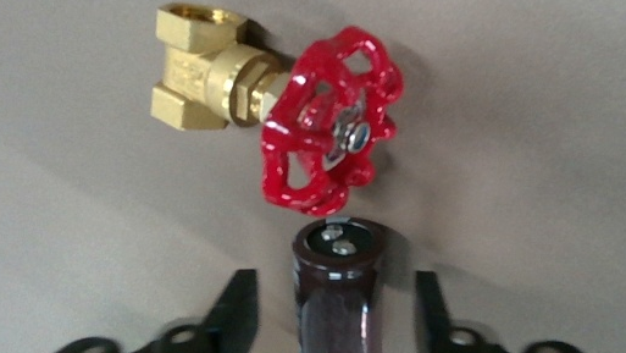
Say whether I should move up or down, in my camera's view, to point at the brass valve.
Up.
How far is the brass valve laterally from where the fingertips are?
Left 0.8 centimetres.
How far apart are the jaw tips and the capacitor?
2.0 centimetres.
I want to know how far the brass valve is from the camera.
10.6 centimetres.
